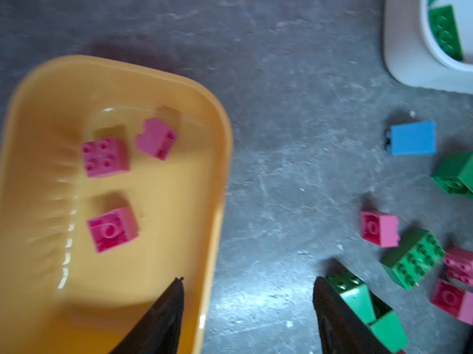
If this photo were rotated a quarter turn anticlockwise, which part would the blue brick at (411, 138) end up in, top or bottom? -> Top.
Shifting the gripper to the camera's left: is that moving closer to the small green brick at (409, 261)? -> No.
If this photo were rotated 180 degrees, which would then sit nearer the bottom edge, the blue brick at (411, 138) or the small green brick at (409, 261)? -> The blue brick.
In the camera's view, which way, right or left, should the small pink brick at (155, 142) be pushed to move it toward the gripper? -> Right.
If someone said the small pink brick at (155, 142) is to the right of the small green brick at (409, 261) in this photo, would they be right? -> No.
